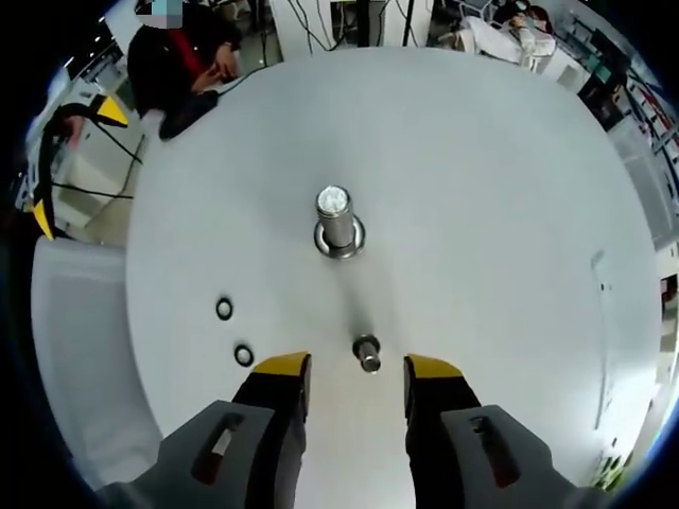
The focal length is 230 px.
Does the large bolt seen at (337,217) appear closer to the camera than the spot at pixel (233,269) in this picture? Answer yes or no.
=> Yes.
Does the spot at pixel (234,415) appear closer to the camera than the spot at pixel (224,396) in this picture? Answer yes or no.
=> Yes.
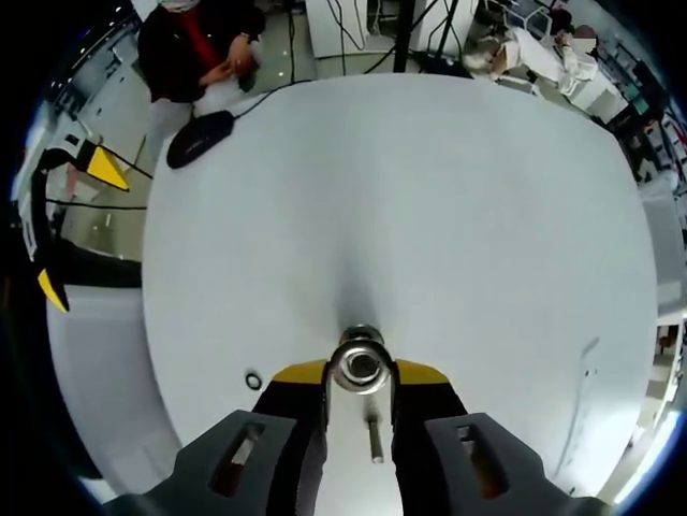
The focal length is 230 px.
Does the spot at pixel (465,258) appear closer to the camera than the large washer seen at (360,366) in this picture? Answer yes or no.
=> No.
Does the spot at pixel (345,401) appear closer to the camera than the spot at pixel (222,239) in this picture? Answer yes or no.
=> Yes.
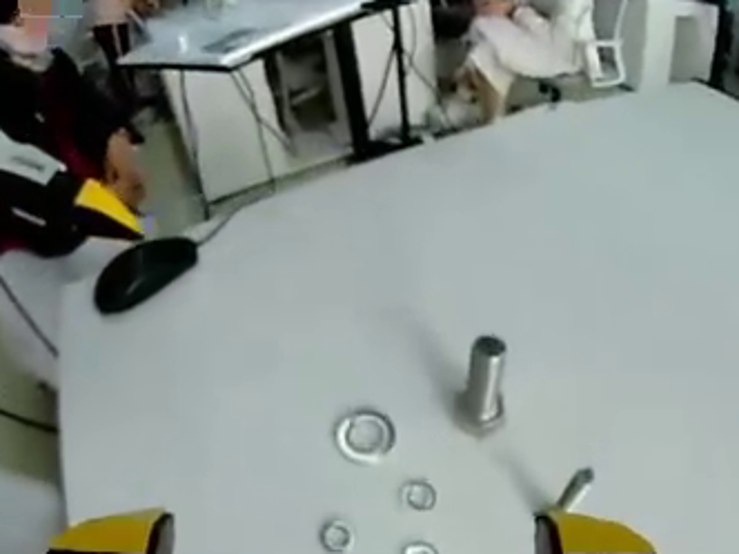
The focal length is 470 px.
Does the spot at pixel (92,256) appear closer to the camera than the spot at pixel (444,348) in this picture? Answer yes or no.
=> No.
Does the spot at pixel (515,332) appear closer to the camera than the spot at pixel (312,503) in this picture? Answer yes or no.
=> No.
